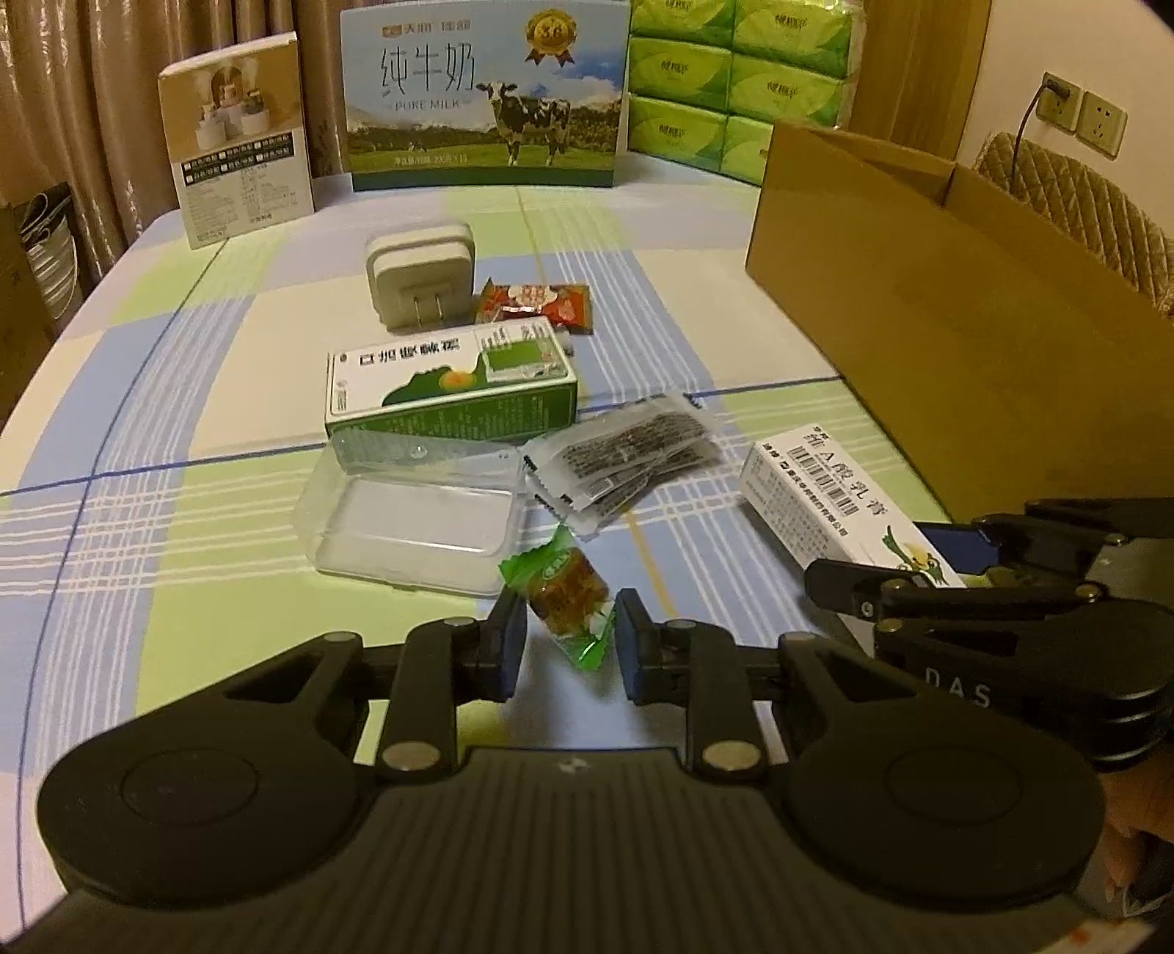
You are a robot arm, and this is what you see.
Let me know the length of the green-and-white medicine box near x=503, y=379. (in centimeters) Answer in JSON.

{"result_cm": 11.2}

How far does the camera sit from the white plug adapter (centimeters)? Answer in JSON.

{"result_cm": 27.7}

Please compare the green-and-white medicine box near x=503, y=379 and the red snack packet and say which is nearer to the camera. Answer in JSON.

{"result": "green-and-white medicine box"}

